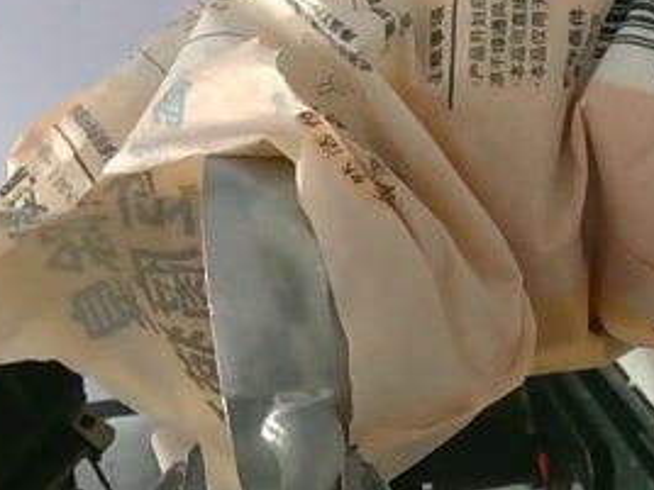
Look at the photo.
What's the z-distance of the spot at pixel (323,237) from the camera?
17.2 centimeters
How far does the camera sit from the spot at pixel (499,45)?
21.0 centimeters
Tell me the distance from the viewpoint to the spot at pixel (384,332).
17.6 centimeters
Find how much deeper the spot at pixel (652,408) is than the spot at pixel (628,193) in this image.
13.4 centimeters
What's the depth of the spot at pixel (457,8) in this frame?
20.9 centimeters
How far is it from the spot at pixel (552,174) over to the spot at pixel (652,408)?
16.3 centimeters
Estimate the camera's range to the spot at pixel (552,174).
21.2 centimeters
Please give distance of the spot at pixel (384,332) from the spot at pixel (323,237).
2.1 centimeters
